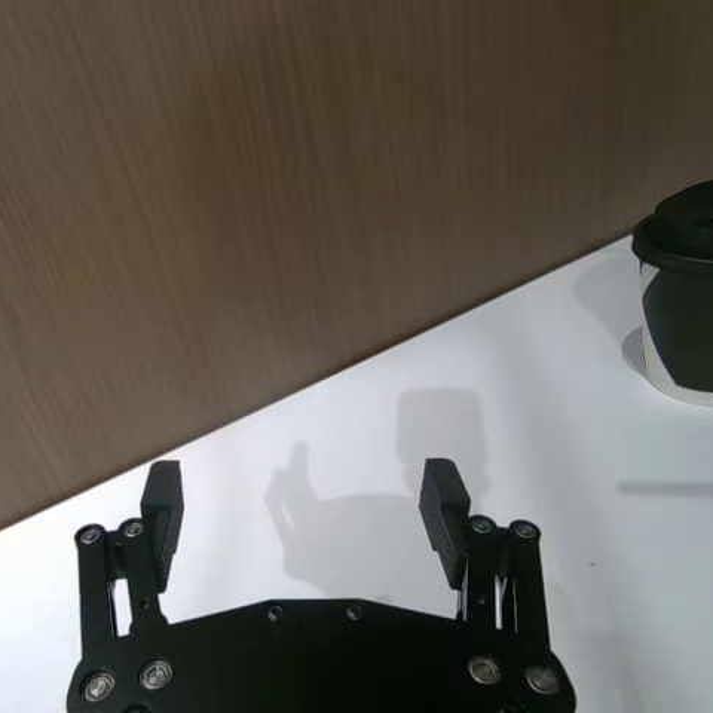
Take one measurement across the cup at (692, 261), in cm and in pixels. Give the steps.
Real span ≈ 12.1 cm
Endpoints: (692, 186), (692, 401)
Span in pixels = 401 − 186 = 215 px
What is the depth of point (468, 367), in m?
0.407
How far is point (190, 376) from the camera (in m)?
0.380
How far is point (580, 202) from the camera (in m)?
0.498
